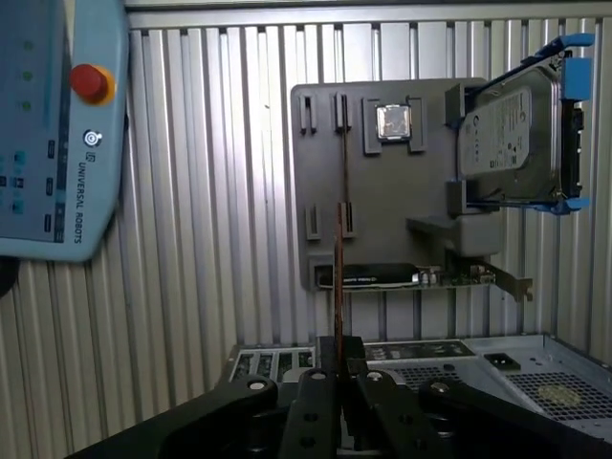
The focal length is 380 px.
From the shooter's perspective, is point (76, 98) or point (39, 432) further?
point (39, 432)

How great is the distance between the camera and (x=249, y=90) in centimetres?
39.2

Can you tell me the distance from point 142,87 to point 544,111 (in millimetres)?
364

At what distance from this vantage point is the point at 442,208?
15.85 inches

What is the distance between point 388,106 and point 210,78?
185 mm

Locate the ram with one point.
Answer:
[338, 267]

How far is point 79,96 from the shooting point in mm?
354

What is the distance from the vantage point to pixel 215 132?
39.5cm

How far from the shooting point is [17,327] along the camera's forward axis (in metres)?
0.412

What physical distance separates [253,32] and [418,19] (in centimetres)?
17.2

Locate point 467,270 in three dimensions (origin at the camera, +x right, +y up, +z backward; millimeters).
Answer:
(150, -34, -352)

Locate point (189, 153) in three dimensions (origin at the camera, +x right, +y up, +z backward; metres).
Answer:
(-0.123, 0.084, -0.396)

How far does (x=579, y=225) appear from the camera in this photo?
1.369 feet

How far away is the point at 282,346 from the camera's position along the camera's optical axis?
0.413 m

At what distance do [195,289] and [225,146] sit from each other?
15.6 cm

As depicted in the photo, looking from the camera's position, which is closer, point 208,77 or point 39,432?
point 208,77

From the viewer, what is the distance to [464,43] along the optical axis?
0.392 m
